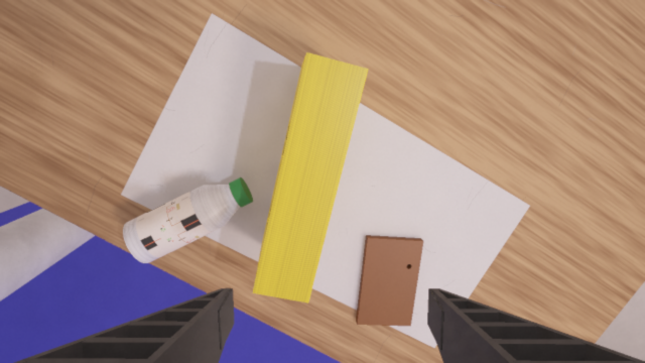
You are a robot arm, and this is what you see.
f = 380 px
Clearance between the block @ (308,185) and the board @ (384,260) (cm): 7 cm
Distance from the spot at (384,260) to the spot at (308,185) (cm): 19 cm
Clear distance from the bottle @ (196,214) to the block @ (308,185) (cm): 2 cm
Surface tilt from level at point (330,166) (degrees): 0°
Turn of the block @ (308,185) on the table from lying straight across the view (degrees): 76°
